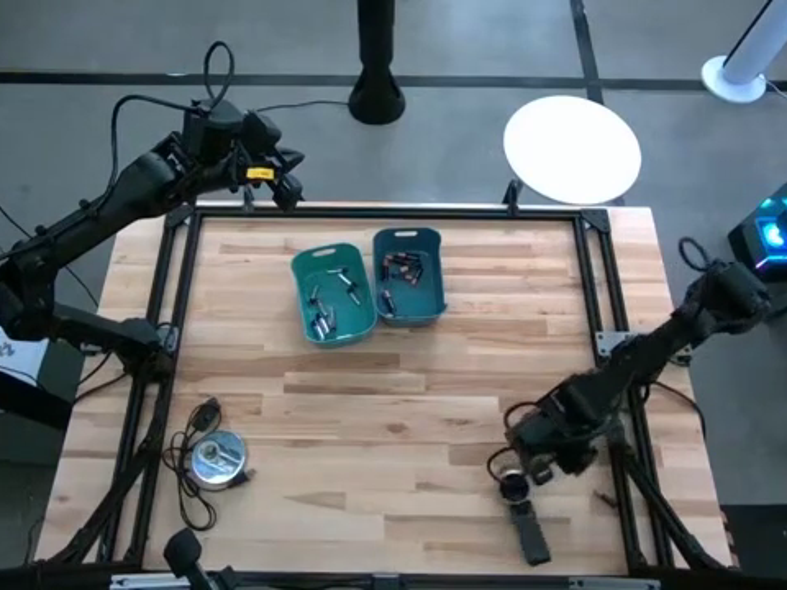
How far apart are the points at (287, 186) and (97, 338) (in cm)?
38.6
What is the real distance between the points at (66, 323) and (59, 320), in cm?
3.8
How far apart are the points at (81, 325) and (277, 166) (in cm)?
37.6
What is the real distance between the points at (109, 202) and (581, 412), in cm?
69.8
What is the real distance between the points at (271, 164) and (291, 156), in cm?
6.1
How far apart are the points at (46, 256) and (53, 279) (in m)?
0.037
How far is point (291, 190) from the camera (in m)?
0.772
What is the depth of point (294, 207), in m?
0.801
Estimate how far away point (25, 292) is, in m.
0.643
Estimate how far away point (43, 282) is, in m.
0.657
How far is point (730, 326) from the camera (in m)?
0.661
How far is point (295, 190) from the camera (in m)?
0.774
